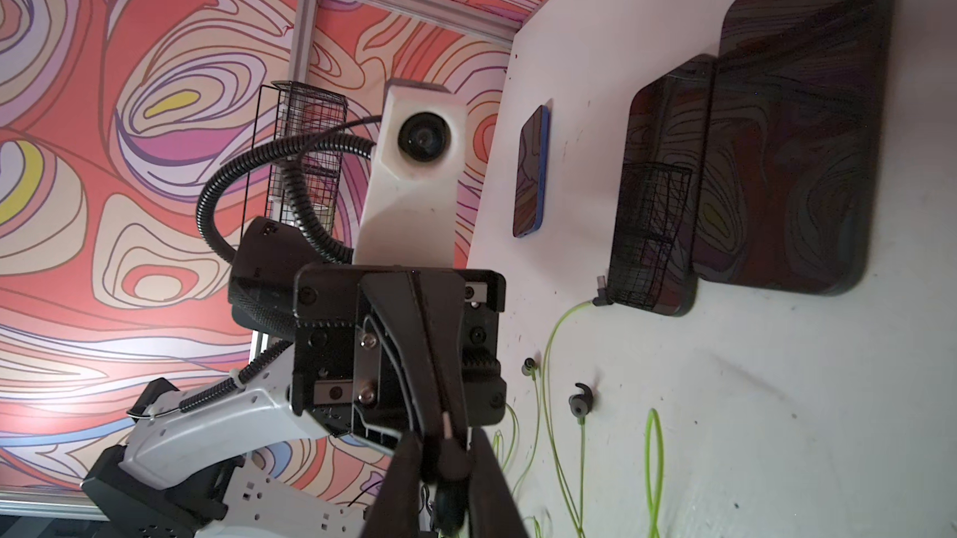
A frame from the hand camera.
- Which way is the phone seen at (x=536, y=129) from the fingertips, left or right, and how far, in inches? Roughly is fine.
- Roughly 4 inches right for the phone seen at (x=536, y=129).
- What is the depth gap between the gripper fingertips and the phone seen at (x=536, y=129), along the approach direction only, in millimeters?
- About 413 millimeters.
